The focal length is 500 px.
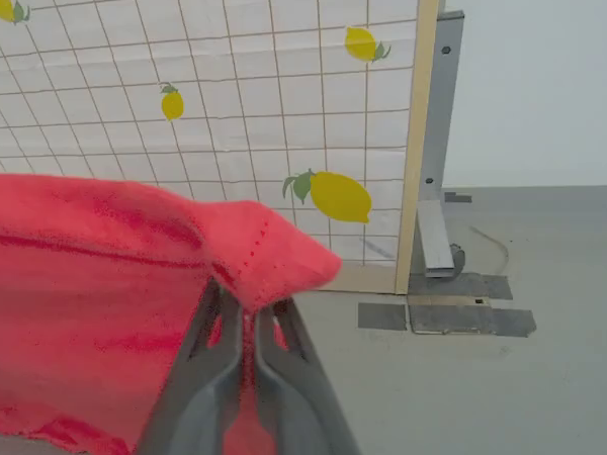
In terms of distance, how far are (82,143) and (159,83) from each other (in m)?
0.162

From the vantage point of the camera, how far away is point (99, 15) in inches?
21.48

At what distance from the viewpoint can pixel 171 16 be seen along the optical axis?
1.779 ft

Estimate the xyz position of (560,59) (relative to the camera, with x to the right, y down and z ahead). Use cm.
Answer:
(34.2, -22.5, 72.5)

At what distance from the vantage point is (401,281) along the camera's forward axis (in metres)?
0.795

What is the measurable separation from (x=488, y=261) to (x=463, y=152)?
18.0 centimetres

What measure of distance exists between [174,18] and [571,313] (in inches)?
26.54

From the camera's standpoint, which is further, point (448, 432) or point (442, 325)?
point (442, 325)

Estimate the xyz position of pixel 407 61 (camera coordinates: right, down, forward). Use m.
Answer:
(0.109, -0.177, 0.559)

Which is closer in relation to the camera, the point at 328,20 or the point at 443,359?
the point at 328,20

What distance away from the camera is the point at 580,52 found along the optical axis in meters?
0.716

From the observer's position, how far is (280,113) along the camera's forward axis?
613 millimetres

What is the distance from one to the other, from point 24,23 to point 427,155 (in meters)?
0.591

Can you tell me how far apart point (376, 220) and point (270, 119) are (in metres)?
0.209

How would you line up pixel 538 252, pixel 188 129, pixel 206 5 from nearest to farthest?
pixel 206 5
pixel 188 129
pixel 538 252

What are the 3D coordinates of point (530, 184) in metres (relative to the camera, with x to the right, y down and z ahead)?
(0.362, -0.068, 0.867)

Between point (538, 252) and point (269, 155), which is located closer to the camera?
point (269, 155)

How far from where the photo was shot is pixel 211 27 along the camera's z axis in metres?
0.547

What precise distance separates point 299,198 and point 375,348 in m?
0.249

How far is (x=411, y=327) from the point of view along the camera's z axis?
0.773 meters

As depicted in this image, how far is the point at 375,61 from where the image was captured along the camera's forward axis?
56.0cm

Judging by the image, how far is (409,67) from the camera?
1.848 feet

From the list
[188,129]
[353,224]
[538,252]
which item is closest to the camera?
[188,129]
